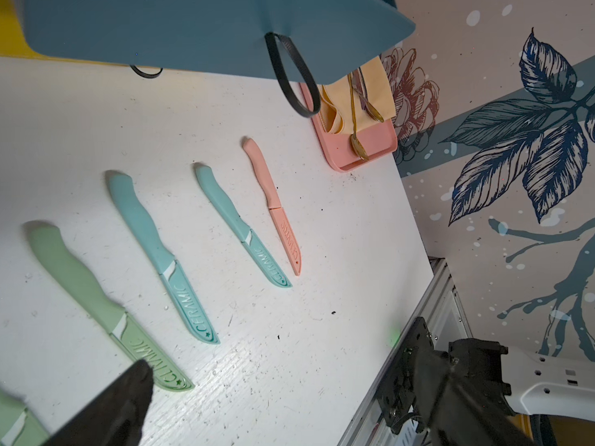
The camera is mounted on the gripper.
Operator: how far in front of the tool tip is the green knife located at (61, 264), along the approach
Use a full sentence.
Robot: The approach-axis offset between the TCP and the green knife located at (61, 264) is 10.3 centimetres.
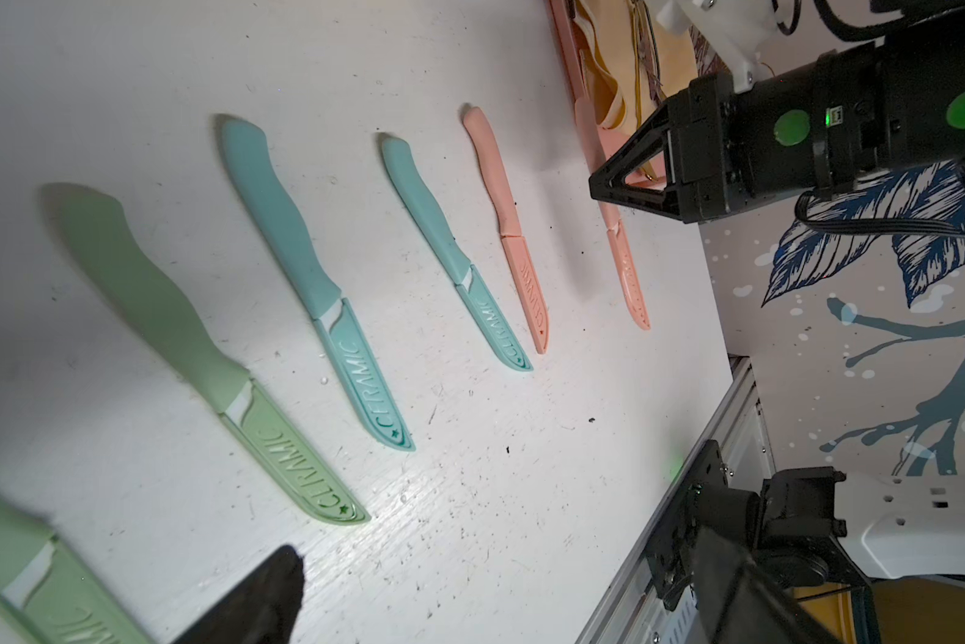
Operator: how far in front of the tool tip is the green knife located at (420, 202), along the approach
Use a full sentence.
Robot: The approach-axis offset between the TCP and the green knife located at (420, 202) is 18.9 centimetres.
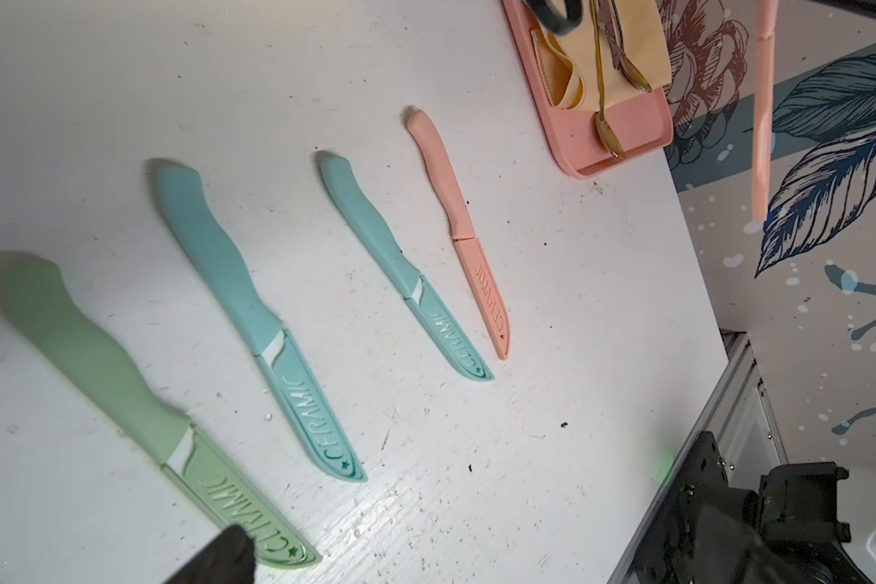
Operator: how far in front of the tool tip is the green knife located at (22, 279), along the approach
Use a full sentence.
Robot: The approach-axis offset between the TCP and the green knife located at (22, 279) is 9.2 centimetres.
